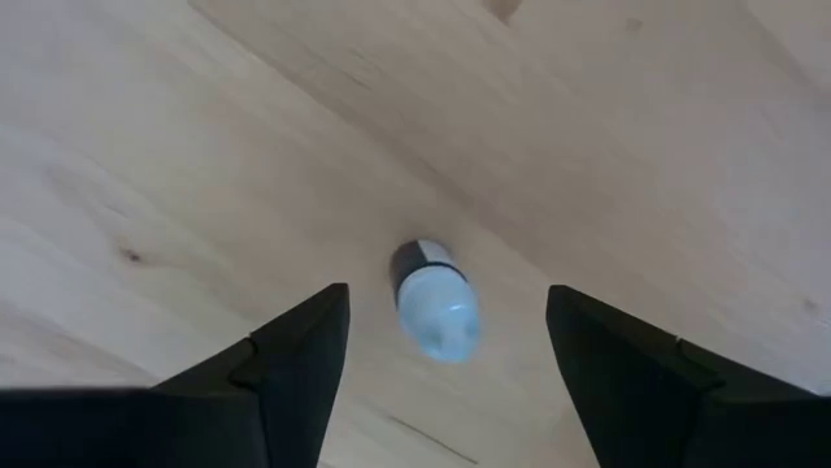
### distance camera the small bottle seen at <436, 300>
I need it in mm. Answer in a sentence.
Relative to the camera, the small bottle seen at <436, 300> sits at a depth of 90 mm.

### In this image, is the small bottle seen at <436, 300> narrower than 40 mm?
yes

